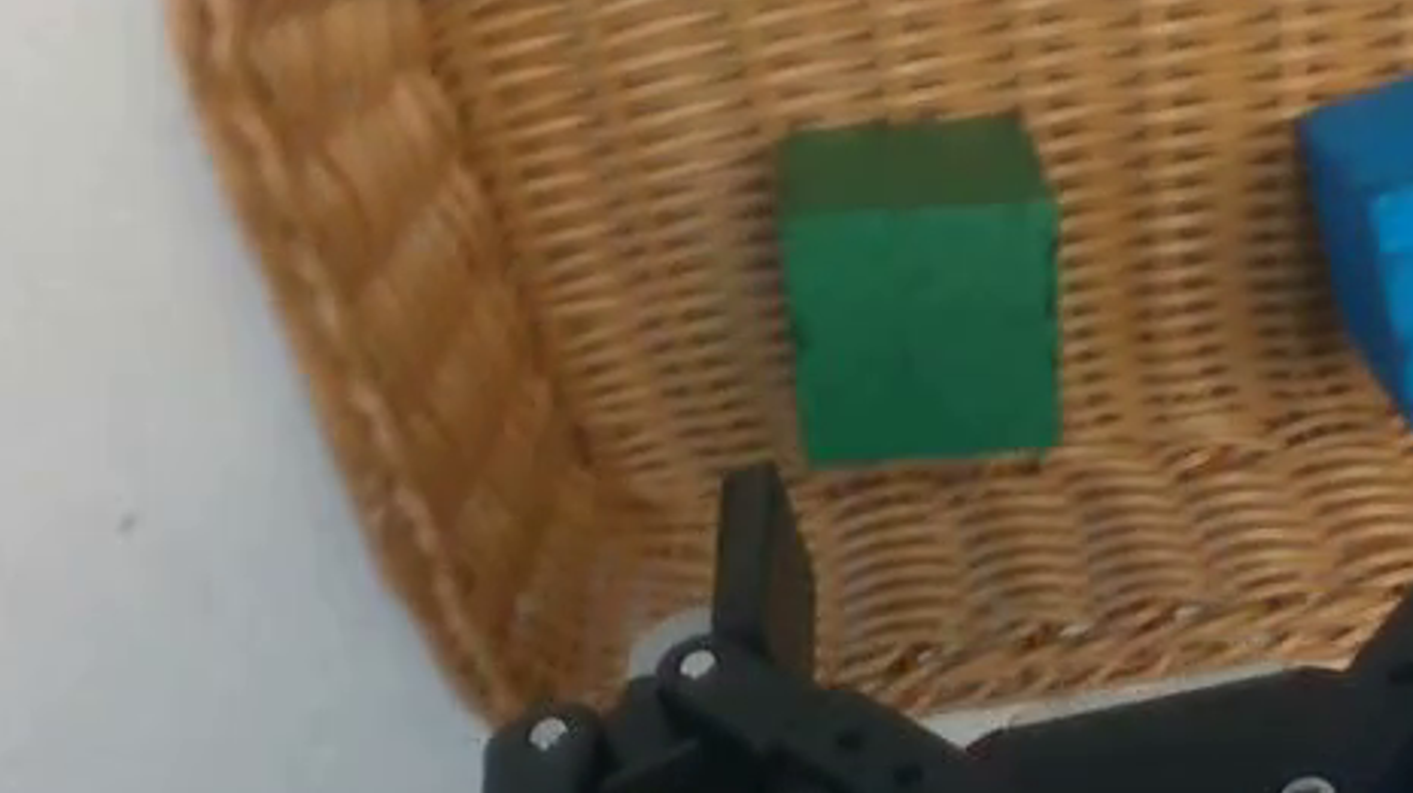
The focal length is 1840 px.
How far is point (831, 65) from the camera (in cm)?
36.2
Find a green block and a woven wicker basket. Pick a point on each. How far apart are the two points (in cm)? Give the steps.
Green block: pixel (916, 229), depth ≈ 32.5 cm
Woven wicker basket: pixel (496, 126), depth ≈ 36.7 cm
Offset in the image plane ≈ 8.7 cm
Depth offset = 36.7 − 32.5 = 4.2 cm
Total distance = √(offset in the image plane² + depth offset²) = √(8.7² + 4.2²) = 9.7 cm
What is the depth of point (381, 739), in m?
0.462
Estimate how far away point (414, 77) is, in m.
0.355
